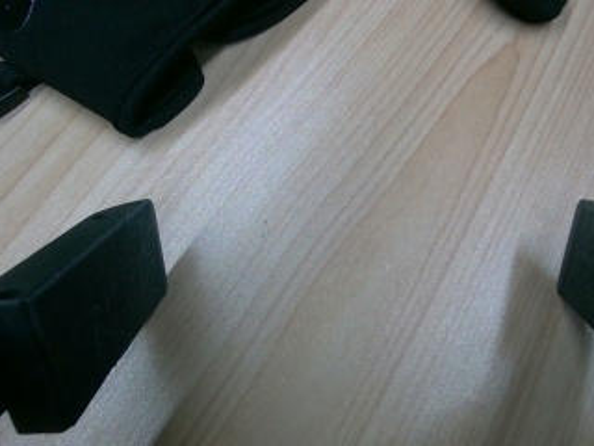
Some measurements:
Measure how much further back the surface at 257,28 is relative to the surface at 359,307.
roughly 3.0 cm
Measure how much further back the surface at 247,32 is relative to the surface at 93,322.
roughly 5.8 cm
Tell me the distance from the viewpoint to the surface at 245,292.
roughly 9.8 cm
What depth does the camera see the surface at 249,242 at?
roughly 10.2 cm
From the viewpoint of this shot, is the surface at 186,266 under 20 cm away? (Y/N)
Y
